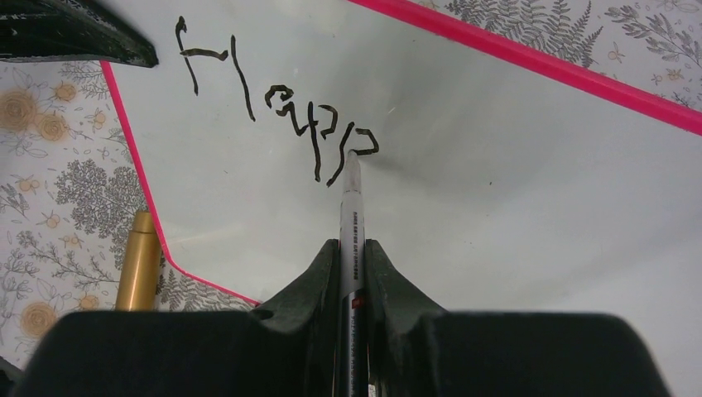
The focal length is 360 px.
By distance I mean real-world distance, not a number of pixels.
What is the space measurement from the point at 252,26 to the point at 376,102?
0.059 m

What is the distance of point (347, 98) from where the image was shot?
15.5cm

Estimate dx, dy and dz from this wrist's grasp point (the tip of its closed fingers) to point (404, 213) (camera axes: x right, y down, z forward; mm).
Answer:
(28, -12, 47)

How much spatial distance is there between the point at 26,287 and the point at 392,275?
45.3cm

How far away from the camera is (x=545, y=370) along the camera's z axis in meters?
0.030

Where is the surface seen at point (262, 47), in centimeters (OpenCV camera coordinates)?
(-3.9, -6.5, 15.0)

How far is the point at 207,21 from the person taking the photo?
5.85 inches

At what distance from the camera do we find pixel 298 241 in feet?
0.815

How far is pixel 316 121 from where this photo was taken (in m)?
0.170

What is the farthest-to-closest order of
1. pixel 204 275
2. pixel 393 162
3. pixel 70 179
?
pixel 70 179, pixel 204 275, pixel 393 162

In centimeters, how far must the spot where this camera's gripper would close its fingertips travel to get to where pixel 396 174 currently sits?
4.9

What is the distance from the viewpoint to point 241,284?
1.071 ft

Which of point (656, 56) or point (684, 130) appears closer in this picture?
point (684, 130)

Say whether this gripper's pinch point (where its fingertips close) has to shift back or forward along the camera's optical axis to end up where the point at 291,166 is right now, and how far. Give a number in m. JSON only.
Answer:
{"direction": "forward", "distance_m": 0.047}

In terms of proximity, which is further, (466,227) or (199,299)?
(199,299)

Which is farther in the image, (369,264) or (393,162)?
(393,162)

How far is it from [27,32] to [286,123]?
120 mm

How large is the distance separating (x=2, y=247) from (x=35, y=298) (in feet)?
0.209

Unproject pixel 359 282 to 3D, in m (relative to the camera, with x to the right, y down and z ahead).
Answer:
(0.002, 0.025, 0.114)

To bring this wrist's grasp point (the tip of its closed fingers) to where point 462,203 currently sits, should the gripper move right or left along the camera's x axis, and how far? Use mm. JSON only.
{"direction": "right", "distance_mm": 55}

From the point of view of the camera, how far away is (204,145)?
0.205 metres

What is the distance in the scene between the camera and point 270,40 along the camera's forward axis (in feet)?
0.481

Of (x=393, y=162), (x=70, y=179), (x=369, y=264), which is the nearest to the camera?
(x=369, y=264)

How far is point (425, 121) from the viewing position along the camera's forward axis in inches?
5.99

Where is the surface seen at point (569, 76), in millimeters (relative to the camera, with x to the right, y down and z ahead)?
(75, -44, 123)

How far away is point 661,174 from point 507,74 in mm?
73

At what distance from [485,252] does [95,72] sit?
1.359 ft
